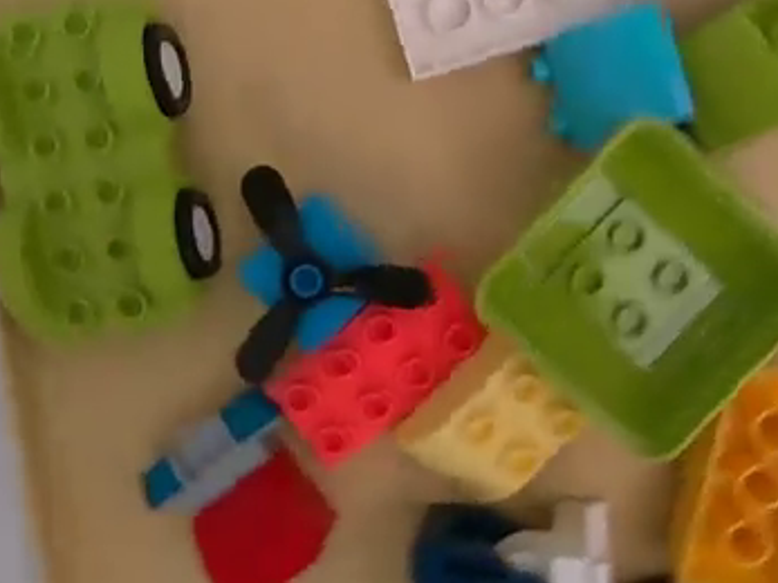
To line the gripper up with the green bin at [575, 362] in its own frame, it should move 0.046 m to the right and 0.060 m down.
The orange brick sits 0.184 m from the gripper's fingertips.
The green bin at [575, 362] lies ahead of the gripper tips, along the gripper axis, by 0.122 m.
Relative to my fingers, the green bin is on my right.
